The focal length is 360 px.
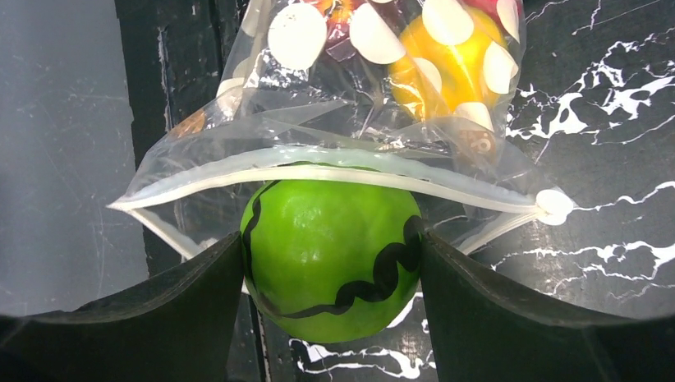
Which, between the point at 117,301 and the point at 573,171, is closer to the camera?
the point at 117,301

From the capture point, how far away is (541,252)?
0.790 feet

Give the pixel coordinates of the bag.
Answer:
(259,132)

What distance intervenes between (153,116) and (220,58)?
0.10 metres

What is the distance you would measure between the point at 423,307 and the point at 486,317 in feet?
0.65

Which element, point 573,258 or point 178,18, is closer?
point 573,258

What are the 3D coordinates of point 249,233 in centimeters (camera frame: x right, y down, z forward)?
(-3.3, 1.6, 13.2)

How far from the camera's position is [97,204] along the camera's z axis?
40.1 centimetres

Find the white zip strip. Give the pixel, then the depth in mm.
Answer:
[317, 169], 122 mm

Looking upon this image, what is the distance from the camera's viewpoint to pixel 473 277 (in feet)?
0.31

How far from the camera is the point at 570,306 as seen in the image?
73mm

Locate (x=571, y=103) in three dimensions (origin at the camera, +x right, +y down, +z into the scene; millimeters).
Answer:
(158, -59, 238)

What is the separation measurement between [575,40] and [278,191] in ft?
0.77

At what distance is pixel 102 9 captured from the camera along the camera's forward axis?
16.22 inches

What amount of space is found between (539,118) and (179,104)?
1.074 ft

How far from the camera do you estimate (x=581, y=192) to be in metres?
0.23

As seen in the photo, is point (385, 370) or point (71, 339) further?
point (385, 370)

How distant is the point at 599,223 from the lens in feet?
0.75

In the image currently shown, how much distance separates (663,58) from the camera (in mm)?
221
